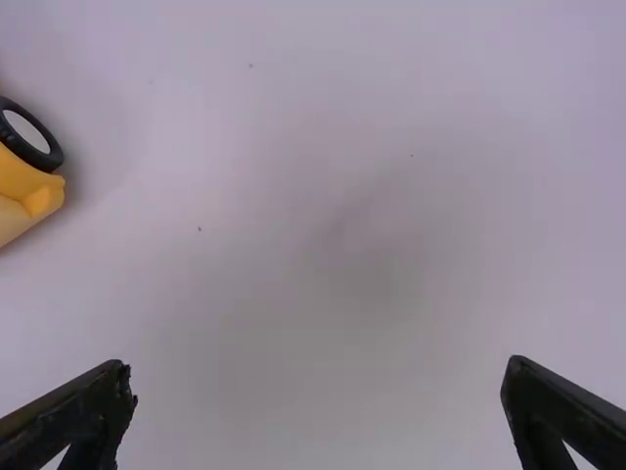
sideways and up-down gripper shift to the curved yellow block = 3.5 inches to the left and 1.3 inches up
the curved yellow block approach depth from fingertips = 1.7 inches
